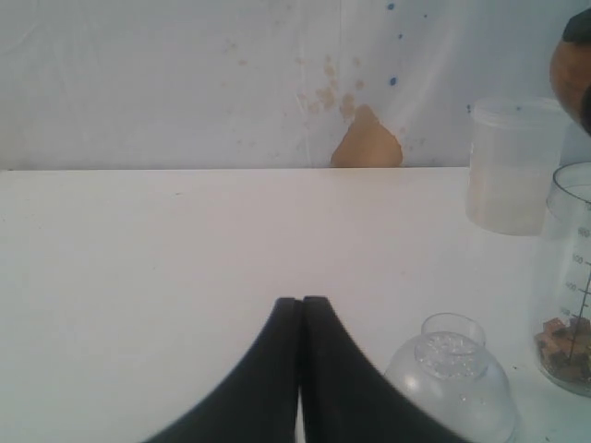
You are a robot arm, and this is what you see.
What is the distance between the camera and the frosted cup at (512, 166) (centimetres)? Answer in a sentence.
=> Looking through the camera, the frosted cup at (512, 166) is about 49 centimetres away.
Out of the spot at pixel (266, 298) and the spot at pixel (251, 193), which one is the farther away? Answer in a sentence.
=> Of the spot at pixel (266, 298) and the spot at pixel (251, 193), the one with the larger depth is the spot at pixel (251, 193).
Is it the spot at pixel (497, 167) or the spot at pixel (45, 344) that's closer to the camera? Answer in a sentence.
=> The nearer to the camera, of the spot at pixel (497, 167) and the spot at pixel (45, 344), is the spot at pixel (45, 344).
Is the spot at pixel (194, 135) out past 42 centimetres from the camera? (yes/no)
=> yes
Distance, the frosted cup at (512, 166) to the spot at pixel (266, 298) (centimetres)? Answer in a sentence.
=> A string stretched from the frosted cup at (512, 166) to the spot at pixel (266, 298) would measure 29 centimetres.
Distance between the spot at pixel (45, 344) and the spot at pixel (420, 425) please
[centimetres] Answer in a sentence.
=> From the spot at pixel (45, 344) to the spot at pixel (420, 425) it is 41 centimetres.
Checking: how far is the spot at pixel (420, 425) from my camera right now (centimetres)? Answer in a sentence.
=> The spot at pixel (420, 425) is at a depth of 6 centimetres.
